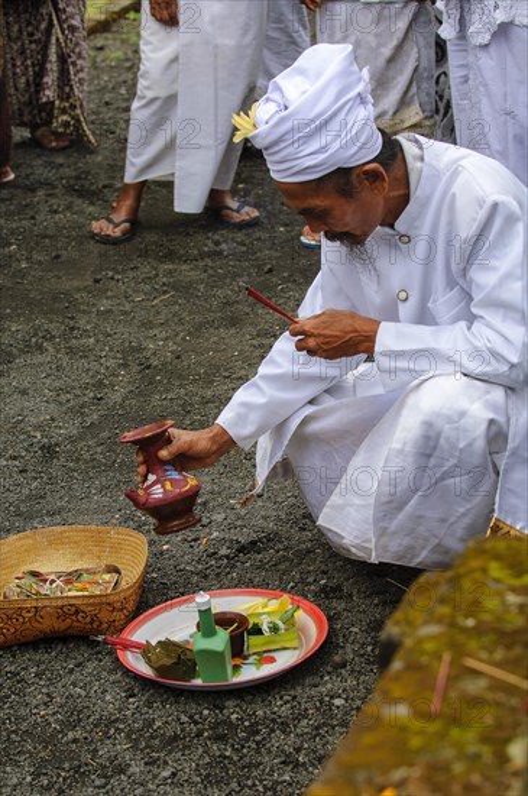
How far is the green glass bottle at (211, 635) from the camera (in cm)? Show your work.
Endpoints: (207, 594), (214, 684)
True size: about 24.1 cm
Apparent size = sqrt((214 - 207)^2 + (684 - 594)^2) = 90 px
Focal length: about 1430 px
Distance from the camera = focal length * true size / apparent size = 1430 * 24.1 / 90 = 382.9 cm
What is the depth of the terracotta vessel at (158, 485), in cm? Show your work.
Endpoints: (135, 428), (181, 531)
True size: about 31.5 cm
Apparent size = sqrt((181 - 135)^2 + (531 - 428)^2) = 113 px
Distance from the camera = focal length * true size / apparent size = 1430 * 31.5 / 113 = 398.6 cm
